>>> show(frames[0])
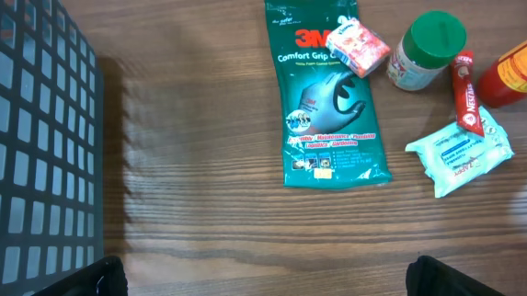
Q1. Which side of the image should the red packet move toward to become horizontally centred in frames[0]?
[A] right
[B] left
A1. [B]

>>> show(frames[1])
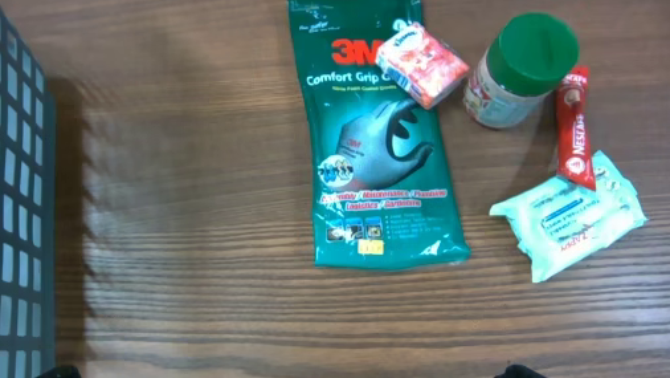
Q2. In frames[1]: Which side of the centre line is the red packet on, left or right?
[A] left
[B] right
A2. [B]

